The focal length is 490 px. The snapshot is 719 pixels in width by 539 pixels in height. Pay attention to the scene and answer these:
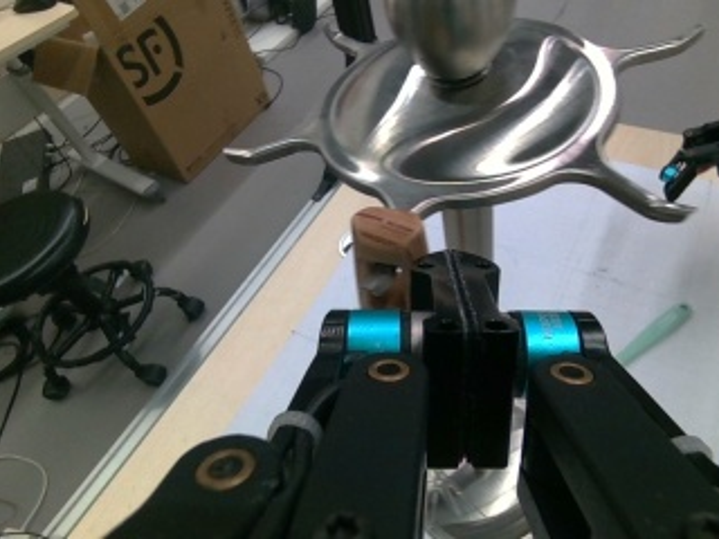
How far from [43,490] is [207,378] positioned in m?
0.932

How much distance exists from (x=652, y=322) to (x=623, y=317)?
0.029 m

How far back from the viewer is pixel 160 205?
1.751m

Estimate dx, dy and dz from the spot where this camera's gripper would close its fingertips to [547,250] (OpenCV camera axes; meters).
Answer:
(0.204, -0.029, 0.451)

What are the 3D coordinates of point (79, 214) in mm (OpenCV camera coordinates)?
(-614, -122, 1124)

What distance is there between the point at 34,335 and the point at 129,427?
35.8cm

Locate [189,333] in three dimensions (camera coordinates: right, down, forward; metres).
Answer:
(-0.467, 0.178, 1.395)

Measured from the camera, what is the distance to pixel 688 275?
0.504m

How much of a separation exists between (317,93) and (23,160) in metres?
1.165

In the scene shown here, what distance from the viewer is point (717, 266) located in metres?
0.502

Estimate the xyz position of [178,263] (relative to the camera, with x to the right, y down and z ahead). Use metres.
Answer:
(-0.557, -0.018, 1.562)

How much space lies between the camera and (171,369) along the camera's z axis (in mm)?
1335

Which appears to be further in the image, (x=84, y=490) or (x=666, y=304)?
(x=84, y=490)

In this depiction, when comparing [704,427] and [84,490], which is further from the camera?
[84,490]

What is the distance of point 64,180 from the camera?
1.953 meters

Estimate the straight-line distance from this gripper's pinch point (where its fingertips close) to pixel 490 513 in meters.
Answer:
0.372

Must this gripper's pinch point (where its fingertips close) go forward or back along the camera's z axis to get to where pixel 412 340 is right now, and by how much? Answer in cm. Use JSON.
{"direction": "back", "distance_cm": 2.3}

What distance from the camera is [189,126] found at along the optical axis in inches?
67.42

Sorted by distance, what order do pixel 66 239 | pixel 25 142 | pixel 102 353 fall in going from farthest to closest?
1. pixel 25 142
2. pixel 102 353
3. pixel 66 239

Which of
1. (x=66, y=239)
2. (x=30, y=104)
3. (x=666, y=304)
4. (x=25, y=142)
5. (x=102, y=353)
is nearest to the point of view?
(x=666, y=304)

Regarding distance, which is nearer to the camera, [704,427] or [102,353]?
[704,427]

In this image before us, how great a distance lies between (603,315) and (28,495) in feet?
4.396

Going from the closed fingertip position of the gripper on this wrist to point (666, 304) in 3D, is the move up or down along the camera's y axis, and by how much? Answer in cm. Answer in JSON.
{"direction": "down", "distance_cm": 3.1}

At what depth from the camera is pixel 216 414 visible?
528mm

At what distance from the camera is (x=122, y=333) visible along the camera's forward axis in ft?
4.410

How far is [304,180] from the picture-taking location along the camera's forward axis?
5.523 ft

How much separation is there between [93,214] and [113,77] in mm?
531
